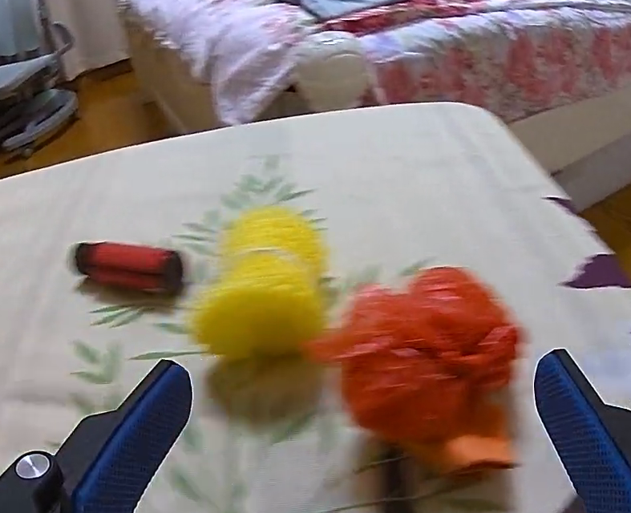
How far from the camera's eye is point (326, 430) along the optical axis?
0.183 meters

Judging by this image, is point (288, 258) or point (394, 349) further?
point (288, 258)

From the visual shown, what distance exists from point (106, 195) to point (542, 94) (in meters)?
0.787

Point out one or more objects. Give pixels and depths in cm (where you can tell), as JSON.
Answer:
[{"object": "orange net wad", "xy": [427, 367]}, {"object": "red tube", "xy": [128, 267], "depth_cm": 23.9}, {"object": "yellow net roll", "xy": [267, 295]}]

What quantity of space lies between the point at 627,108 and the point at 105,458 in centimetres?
129.7

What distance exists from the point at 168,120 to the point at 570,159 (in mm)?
1512

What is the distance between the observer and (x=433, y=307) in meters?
0.156

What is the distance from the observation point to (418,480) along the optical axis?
16.3 cm

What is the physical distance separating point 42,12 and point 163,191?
7.582 ft

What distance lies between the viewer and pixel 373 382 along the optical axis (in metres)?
0.147

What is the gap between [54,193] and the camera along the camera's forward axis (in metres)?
0.349

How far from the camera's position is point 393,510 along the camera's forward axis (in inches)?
6.09

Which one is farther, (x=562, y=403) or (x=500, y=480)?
(x=500, y=480)

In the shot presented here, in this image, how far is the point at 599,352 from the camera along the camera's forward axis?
0.637 feet

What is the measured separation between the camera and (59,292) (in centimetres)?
25.9

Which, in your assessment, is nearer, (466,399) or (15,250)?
(466,399)

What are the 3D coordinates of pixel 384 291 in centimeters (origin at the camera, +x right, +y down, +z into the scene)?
(2.2, 1.1, 15.6)

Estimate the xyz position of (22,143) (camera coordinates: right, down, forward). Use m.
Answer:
(-1.340, -0.487, 1.911)
